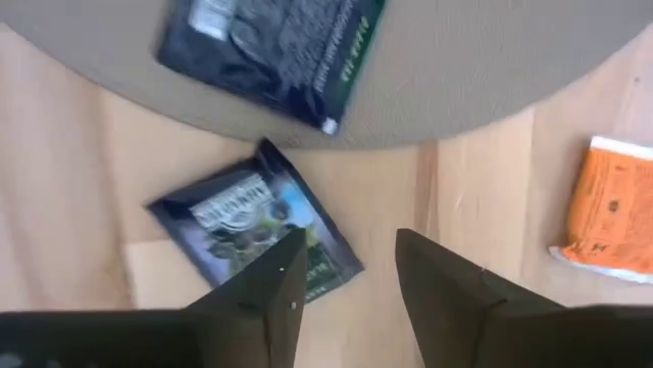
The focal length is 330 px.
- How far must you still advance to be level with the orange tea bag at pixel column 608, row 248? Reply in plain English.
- Moving straight along its axis, the tool tip reaches the level of the orange tea bag after 4.3 cm.
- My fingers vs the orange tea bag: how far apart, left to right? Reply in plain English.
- The lateral offset of the orange tea bag from the gripper fingertips is 12.8 cm right.
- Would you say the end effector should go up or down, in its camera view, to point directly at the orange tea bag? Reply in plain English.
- In the camera picture, the vertical way to aim at the orange tea bag is down.
